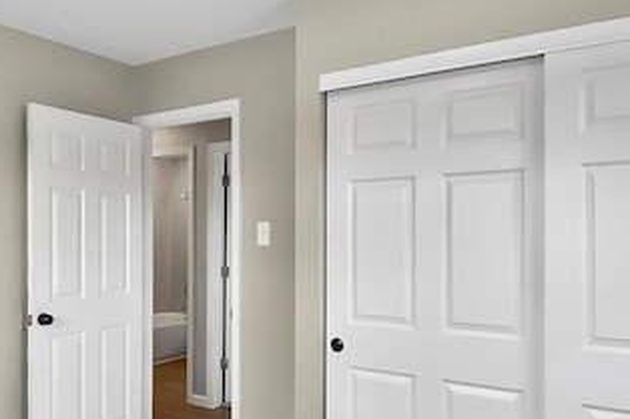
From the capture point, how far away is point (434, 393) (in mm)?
2291

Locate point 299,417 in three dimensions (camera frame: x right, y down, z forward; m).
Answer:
(-0.07, 0.93, 2.58)

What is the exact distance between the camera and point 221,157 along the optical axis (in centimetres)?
463

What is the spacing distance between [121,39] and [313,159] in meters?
1.48

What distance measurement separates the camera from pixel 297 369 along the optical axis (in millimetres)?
2607

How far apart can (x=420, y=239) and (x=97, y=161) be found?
200cm

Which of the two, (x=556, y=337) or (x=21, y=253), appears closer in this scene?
(x=556, y=337)

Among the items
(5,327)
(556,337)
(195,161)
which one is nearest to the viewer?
(556,337)

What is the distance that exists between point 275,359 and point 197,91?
1.63 m

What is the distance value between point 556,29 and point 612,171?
532 mm

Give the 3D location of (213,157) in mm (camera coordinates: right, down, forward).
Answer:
(-803, -398, 4651)

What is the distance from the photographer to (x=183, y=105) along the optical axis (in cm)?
360

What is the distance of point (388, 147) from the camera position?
245cm

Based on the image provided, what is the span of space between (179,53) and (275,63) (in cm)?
73

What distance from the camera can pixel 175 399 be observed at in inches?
190

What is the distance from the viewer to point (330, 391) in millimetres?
2527

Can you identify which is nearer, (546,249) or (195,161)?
(546,249)

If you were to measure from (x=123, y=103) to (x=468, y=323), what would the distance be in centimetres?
260

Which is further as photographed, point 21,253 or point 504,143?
point 21,253

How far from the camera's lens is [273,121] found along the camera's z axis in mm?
3227

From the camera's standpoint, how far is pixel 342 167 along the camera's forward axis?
100 inches

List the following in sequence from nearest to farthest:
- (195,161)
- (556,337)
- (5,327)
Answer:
(556,337) < (5,327) < (195,161)

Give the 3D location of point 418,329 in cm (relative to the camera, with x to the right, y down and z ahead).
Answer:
(40, 48, 234)
